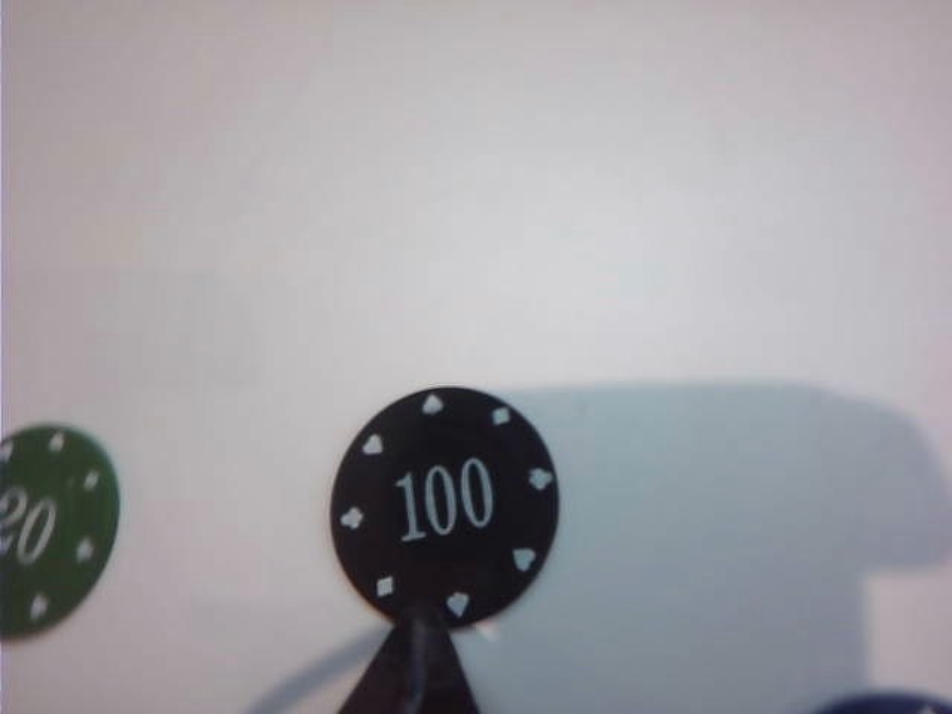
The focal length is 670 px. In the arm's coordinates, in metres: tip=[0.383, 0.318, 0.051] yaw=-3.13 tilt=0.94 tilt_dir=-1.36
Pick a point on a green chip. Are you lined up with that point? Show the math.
Green chip: pixel (46, 530)
Where the gripper would land, going straight down: (441, 618)
Offset right in the picture ≈ -0.078 m
Offset up in the picture ≈ 0.013 m
Picture right, in the arm's axes = (cos(yaw), sin(yaw)) = (cos(-3.13), sin(-3.13)) = (-1.000, -0.012)
Picture up, in the arm's axes = (-sin(yaw), cos(yaw)) = (0.012, -1.000)
Move = offset right × picture right + offset up × picture up = -0.078 × (-1.000, -0.012) + 0.013 × (0.012, -1.000) = (0.078, -0.012) m
New position = tip + move = (0.383, 0.318) + (0.078, -0.012) = (0.461, 0.306) m
Distance to move = √(0.078² + (-0.012)²) = 0.079 m
Lined up (within 0.02 m)? 0.079 ≥ 0.02, so no
